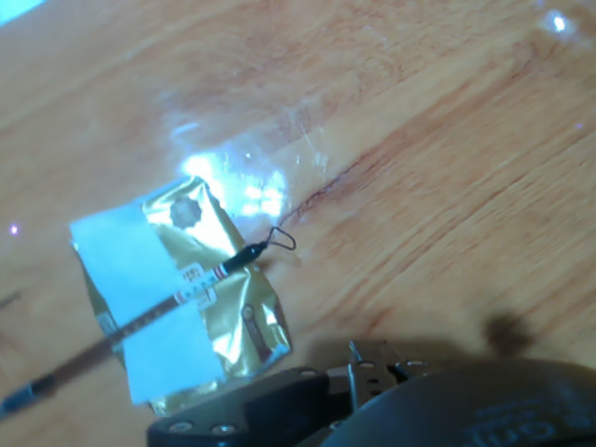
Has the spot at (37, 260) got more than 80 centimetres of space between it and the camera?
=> No
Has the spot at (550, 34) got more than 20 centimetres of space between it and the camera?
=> Yes
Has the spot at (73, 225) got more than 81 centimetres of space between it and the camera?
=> No
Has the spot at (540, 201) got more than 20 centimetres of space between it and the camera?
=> Yes
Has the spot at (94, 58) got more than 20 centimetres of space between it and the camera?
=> Yes
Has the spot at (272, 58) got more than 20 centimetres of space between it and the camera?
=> Yes
